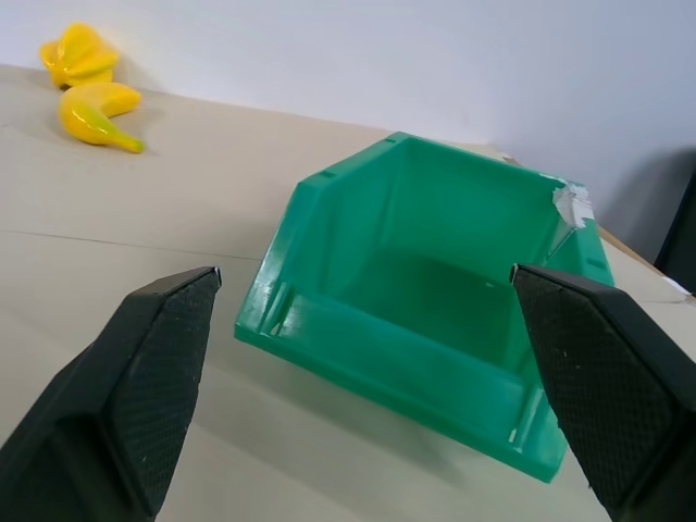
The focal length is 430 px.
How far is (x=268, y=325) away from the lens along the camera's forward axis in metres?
0.15

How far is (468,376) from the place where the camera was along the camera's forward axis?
0.480 ft

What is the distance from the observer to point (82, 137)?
0.40 meters

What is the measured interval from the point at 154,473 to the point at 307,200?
12.9cm

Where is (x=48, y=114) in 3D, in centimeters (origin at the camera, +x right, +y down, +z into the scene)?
(-32.2, -16.0, 46.4)

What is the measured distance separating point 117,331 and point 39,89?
0.60m

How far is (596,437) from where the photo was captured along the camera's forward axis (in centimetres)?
7.1

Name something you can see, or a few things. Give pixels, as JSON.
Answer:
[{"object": "teal bin", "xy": [435, 315]}]

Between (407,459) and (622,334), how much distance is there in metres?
0.13

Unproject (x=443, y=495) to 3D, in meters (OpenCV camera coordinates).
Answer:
(0.039, 0.092, 0.166)

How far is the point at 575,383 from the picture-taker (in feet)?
0.25

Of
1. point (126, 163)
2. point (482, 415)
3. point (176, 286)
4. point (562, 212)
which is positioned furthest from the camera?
point (126, 163)

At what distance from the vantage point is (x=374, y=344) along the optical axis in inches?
6.07

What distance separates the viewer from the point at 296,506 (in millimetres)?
152

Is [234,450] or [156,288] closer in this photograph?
[156,288]

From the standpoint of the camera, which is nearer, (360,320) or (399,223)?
(360,320)

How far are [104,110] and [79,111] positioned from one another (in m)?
0.04

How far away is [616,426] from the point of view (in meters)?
0.07
